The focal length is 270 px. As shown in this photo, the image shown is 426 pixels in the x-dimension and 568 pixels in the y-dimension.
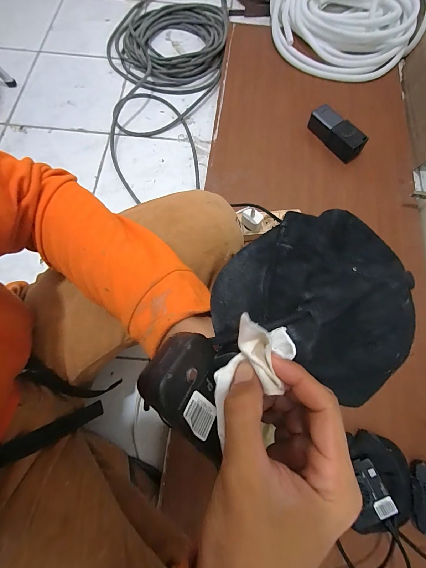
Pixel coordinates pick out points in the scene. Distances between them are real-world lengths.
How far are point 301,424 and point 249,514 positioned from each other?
71mm

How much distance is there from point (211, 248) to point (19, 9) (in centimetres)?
138.1

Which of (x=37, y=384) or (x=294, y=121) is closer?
(x=37, y=384)

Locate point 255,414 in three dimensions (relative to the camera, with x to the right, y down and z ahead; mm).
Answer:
(26, 72, 157)

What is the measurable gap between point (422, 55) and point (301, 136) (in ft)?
1.507

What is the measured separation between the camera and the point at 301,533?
13.8 centimetres

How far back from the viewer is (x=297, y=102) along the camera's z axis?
690 mm

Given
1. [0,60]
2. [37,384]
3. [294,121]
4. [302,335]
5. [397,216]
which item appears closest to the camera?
[302,335]

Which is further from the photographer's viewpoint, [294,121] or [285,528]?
[294,121]

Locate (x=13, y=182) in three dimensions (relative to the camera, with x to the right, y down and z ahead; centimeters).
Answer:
(-17.9, -9.6, 25.4)

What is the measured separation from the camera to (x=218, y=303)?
18.9 centimetres

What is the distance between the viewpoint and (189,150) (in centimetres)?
75.1

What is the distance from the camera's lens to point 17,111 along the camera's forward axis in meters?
0.841

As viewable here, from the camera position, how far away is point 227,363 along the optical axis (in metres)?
0.184

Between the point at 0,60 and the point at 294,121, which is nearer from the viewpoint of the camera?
the point at 294,121

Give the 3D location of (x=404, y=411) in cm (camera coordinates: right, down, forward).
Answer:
(38.6, 24.9, 51.8)

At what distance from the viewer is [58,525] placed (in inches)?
12.57

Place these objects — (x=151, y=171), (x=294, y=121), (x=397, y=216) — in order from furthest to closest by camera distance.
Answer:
(x=151, y=171) → (x=294, y=121) → (x=397, y=216)

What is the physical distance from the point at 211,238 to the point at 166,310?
0.096m

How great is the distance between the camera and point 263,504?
0.140 m

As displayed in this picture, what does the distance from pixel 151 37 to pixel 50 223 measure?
38.59 inches

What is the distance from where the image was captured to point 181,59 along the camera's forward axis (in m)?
0.783

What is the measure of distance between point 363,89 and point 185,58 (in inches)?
21.74
